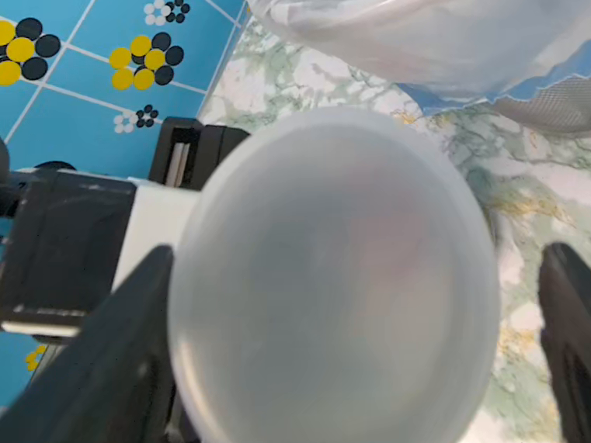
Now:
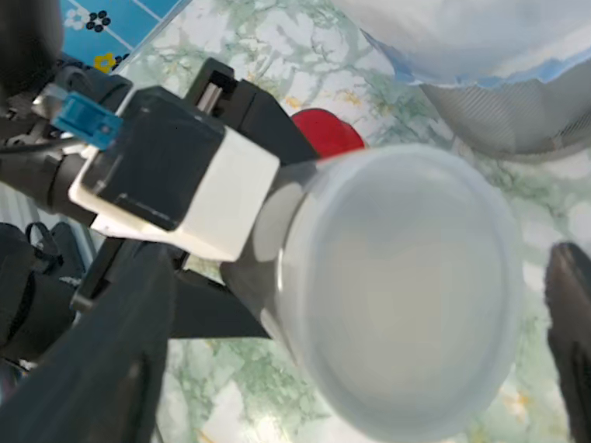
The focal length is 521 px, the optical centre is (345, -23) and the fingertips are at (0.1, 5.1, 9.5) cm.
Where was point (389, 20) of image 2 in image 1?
[391, 63]
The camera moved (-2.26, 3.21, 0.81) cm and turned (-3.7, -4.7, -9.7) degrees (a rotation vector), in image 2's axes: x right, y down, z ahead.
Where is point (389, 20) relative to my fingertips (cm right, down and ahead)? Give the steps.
Match in image 1: (391, 63)
Lens distortion: small, but non-square pixels can throw off triangulation
Depth: about 24.3 cm
Right of the camera = (x - centre x) * depth / focal length = (389 - 345) * 24.3 / 521 = 2.1 cm
Down from the camera = (y - centre y) * depth / focal length = (20 - (-23)) * 24.3 / 521 = 2.0 cm
From the fingertips = (right, down, depth) - fingertips = (2.1, 2.0, 24.3) - (0.1, 5.1, 9.5) = (2.0, -3.1, 14.8) cm
Between the fingers? no
